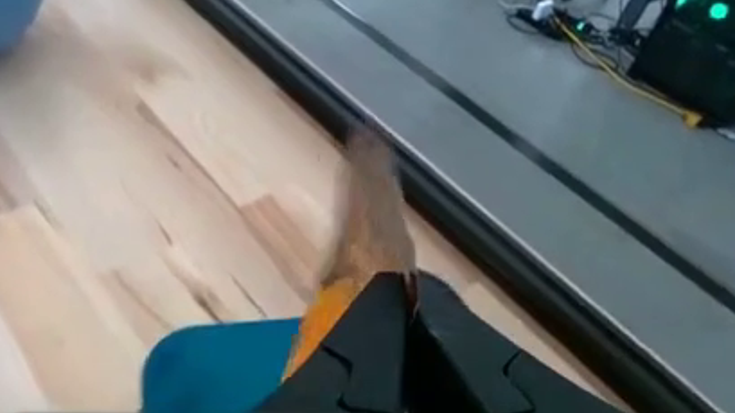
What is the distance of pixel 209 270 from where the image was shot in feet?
1.010

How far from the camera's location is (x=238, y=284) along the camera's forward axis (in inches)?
12.03

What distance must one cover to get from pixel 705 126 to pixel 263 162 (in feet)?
8.750

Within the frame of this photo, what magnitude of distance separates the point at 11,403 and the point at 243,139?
20.7 centimetres

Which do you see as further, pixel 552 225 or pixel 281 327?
pixel 552 225

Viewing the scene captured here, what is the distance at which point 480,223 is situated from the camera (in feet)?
1.194

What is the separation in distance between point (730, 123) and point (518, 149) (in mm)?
1172

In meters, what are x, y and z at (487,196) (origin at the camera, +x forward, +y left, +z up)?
(1.838, -0.374, 0.031)

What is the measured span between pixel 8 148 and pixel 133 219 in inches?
3.62

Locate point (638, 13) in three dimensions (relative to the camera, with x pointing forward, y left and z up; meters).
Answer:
(2.926, -1.345, 0.959)

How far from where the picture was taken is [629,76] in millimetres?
2726

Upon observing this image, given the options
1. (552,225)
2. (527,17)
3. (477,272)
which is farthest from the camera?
(527,17)

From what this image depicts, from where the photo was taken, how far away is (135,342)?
10.59 inches

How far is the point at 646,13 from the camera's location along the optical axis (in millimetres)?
2961

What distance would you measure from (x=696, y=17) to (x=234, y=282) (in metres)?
2.801

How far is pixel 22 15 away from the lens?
1.183 ft

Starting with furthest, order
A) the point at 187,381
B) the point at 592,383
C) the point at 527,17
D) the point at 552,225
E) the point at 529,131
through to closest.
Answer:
1. the point at 527,17
2. the point at 529,131
3. the point at 552,225
4. the point at 592,383
5. the point at 187,381

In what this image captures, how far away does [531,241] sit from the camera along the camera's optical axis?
173.5 centimetres

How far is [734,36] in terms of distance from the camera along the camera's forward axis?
2440 mm

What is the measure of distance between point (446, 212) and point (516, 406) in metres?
0.304

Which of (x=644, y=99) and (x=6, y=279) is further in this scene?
(x=644, y=99)

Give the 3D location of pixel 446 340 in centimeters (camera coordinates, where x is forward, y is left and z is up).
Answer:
(7.7, -1.0, -1.7)

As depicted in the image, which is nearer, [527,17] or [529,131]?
[529,131]
